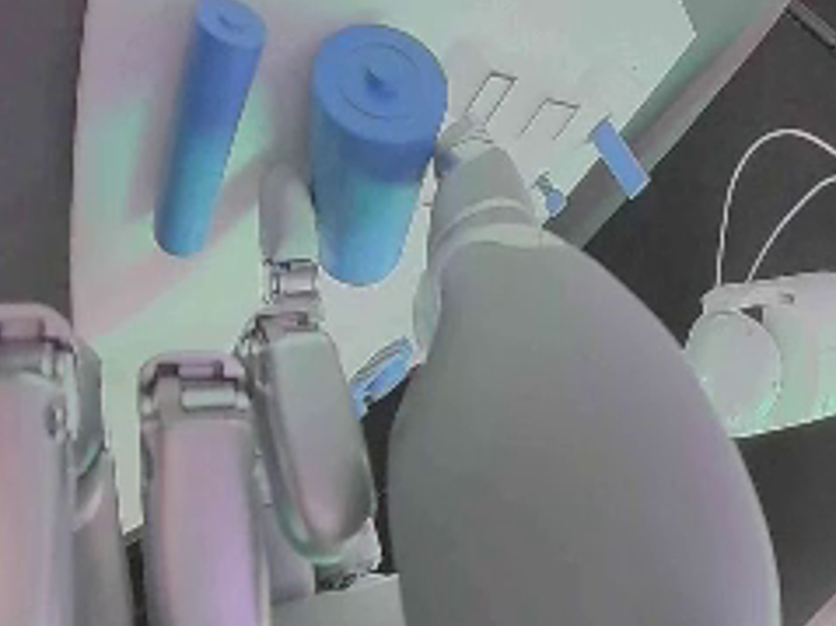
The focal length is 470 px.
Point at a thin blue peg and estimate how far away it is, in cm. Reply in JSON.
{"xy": [208, 120], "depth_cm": 8.3}
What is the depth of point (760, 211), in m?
0.592
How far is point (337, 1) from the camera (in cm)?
9.9
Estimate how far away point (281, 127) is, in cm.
11.9
